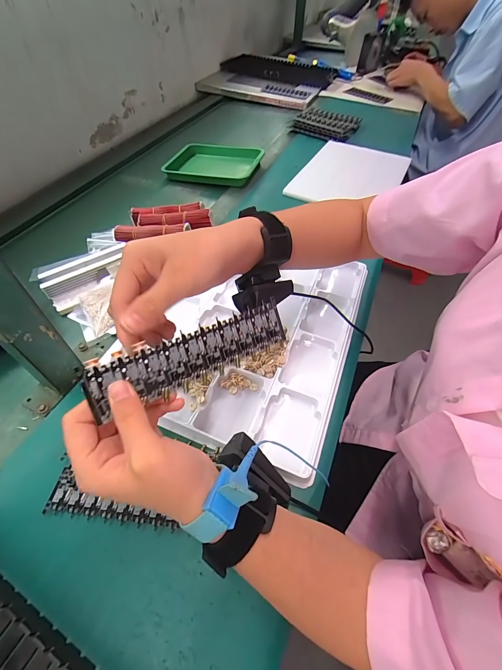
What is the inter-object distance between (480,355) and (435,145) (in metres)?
1.23

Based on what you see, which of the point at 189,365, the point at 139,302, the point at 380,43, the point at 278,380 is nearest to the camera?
the point at 139,302

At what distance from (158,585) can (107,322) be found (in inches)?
12.13

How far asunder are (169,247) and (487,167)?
0.25 meters

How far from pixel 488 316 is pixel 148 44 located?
1182 mm

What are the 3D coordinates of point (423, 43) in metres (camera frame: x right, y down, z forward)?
(0.682, -1.149, 1.174)

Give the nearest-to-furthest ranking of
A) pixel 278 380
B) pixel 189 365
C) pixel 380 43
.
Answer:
pixel 189 365 → pixel 278 380 → pixel 380 43

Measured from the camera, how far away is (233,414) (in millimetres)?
346

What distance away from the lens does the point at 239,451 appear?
258 millimetres

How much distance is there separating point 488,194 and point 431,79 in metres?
1.16

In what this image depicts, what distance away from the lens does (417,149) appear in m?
1.13

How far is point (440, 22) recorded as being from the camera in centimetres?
93.6

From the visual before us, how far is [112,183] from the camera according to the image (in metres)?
0.68

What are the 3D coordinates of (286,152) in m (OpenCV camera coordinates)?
(0.093, -0.472, 0.771)

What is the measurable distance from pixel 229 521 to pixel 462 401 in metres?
0.19

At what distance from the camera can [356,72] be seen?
3.802 feet

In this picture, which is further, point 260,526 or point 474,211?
point 474,211

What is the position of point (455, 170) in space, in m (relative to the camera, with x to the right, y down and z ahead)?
(0.179, -0.144, 0.260)

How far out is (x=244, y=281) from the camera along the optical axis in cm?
29.7

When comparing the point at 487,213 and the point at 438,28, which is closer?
the point at 487,213

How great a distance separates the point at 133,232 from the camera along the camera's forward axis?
53.0cm

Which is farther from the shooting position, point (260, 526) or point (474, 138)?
point (474, 138)

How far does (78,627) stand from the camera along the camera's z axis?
23.3 cm
